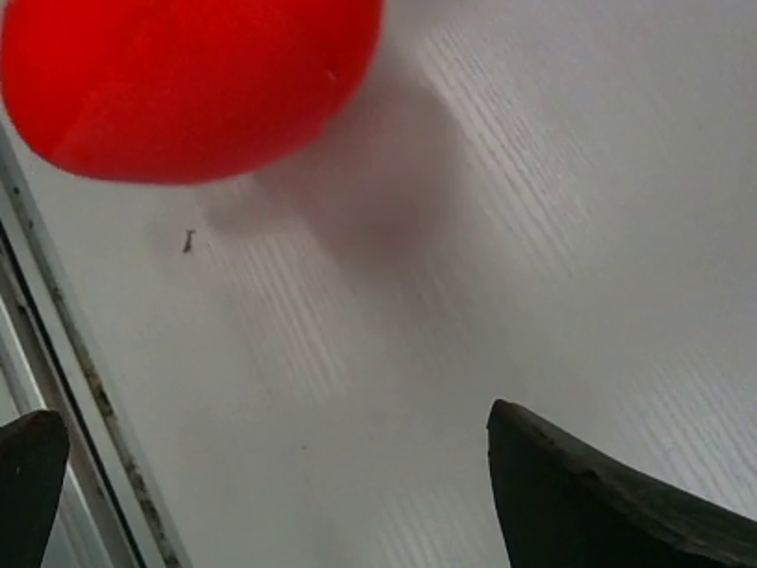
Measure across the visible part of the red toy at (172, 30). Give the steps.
True size ≈ 10.6 cm
Edge pixels: (2, 30), (379, 30)
Apparent size = 379 − 2 = 377 px
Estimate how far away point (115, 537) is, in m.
0.373
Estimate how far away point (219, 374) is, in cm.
35.1
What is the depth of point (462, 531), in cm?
30.6
